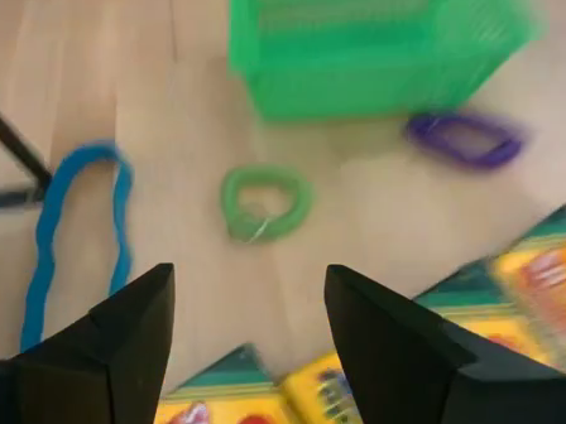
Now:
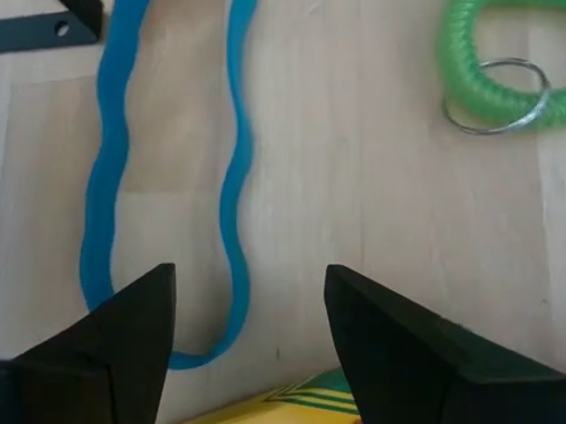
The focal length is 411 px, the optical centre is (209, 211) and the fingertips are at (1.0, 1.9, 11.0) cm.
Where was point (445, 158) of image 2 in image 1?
[231, 258]
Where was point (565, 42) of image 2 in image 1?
[278, 199]
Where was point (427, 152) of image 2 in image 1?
[223, 256]
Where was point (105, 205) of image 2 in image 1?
[38, 303]
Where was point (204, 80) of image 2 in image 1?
[100, 228]
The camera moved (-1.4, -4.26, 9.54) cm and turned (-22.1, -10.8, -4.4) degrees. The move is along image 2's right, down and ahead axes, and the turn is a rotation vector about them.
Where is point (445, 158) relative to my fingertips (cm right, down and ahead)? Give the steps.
Same point in image 1: (231, 258)
Lens distortion: small
Corrected for the turn = (231, 258) rotated by (22.1, 10.8, 4.4) degrees = (316, 100)
Shift in x = 316 - 445 = -129 px
Pixels from centre = 316 - 209 = 107 px
Depth = (focal length · move right - pixels from centre · move ahead) / shift = (411 · (-1.4) - 107 · 9.54) / (-129) = (-575.4 - 1020.78) / (-129) = -1596.18 / (-129) = 12.4 cm
Right of the camera = (x - centre x) · depth / focal length = (445 - 209) · 12.4 / 411 = 7.1 cm
Down from the camera = (y - centre y) · depth / focal length = (158 - 211) · 12.4 / 411 = -1.6 cm
Offset = (right, down, depth) - fingertips = (7.1, -1.6, 12.4) - (1.0, 1.9, 11.0) = (6.1, -3.5, 1.4) cm
Would closing now pinch that exact spot? no
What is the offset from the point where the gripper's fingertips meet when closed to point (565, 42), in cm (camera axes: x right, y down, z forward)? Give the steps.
Same point in image 1: (278, 199)
Lens distortion: small
Corrected for the turn = (278, 199) rotated by (22.1, 10.8, 4.4) degrees = (380, 34)
Shift in x = 380 - 565 = -185 px
Pixels from centre = 380 - 209 = 171 px
Depth = (focal length · move right - pixels from centre · move ahead) / shift = (411 · (-1.4) - 171 · 9.54) / (-185) = (-575.4 - 1631.34) / (-185) = -2206.74 / (-185) = 11.9 cm
Right of the camera ≈ 10.5 cm
Down from the camera ≈ -5.0 cm
Offset = (right, down, depth) - fingertips = (10.5, -5.0, 11.9) - (1.0, 1.9, 11.0) = (9.5, -6.9, 0.9) cm
Would closing now pinch that exact spot? no
